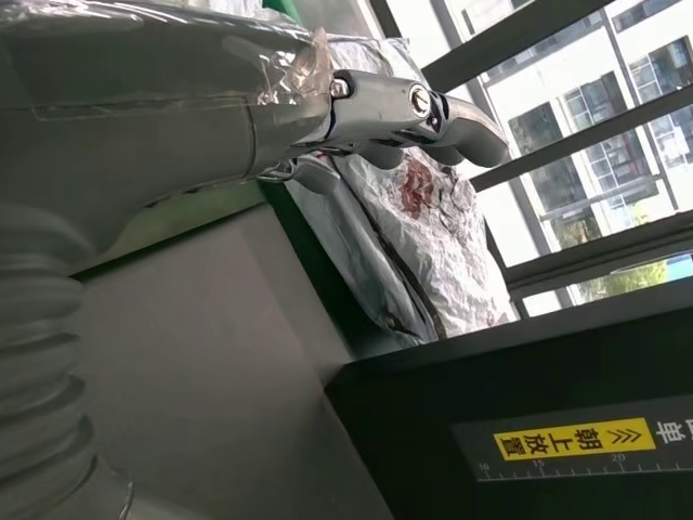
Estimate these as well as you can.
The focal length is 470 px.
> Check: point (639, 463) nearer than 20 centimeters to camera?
No
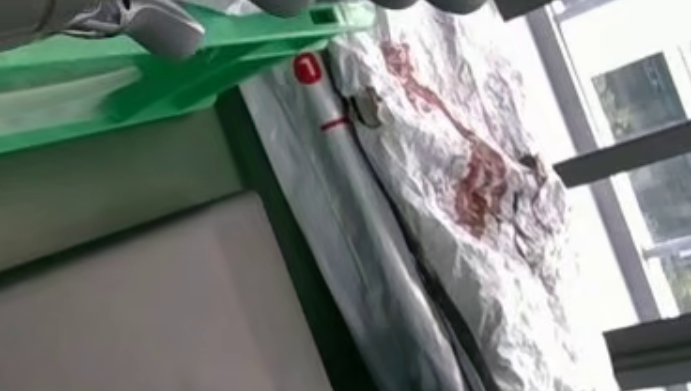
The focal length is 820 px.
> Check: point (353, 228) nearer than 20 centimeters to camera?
No
